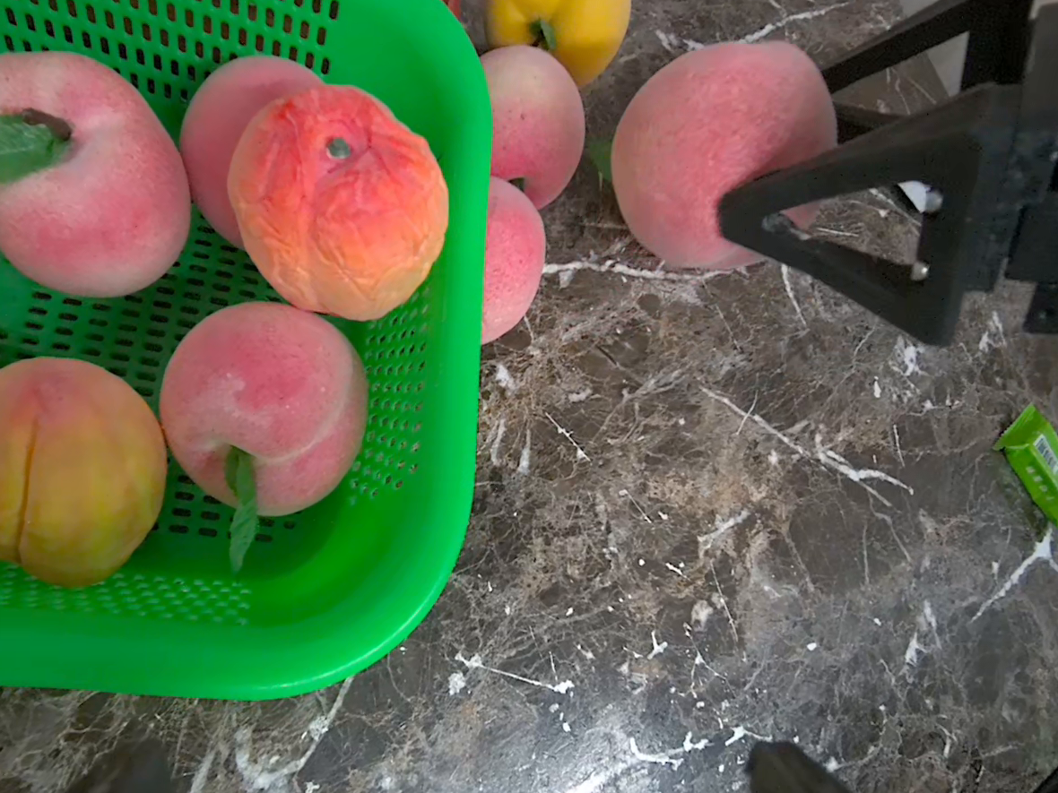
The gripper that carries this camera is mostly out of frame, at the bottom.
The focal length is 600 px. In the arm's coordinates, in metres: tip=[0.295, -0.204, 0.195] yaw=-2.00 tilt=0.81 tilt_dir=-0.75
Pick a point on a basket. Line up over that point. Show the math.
Basket: pixel (463, 415)
Spot straight below the gripper: (320, 676)
Error right in the picture ≈ 0.032 m
Error up in the picture ≈ 0.085 m
Picture right, in the arm's axes = (cos(yaw), sin(yaw)) = (cos(-2.00), sin(-2.00)) = (-0.416, -0.909)
Picture up, in the arm's axes = (-sin(yaw), cos(yaw)) = (0.909, -0.416)
Move = error right × picture right + error up × picture up = 0.032 × (-0.416, -0.909) + 0.085 × (0.909, -0.416) = (0.064, -0.064) m
New position = tip + move = (0.295, -0.204) + (0.064, -0.064) = (0.359, -0.268) m
Length of the move = √(0.064² + (-0.064)²) = 0.091 m
Lined up before moving (within 0.02 m)? 0.091 ≥ 0.02, so no
